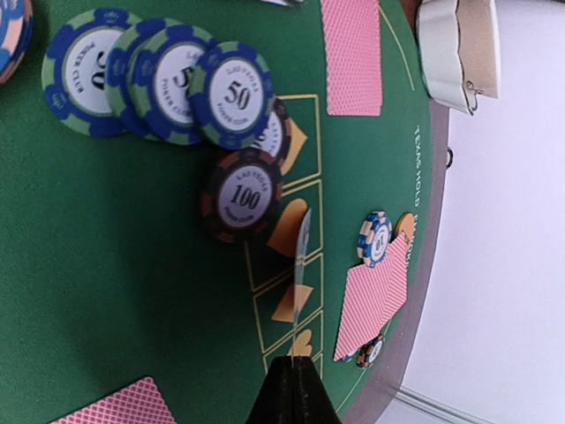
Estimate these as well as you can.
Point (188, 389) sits one hundred twenty-one millimetres from the camera.
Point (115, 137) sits eighty millimetres from the camera.
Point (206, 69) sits eighty-six millimetres from the camera.
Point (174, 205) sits one hundred two millimetres from the camera.
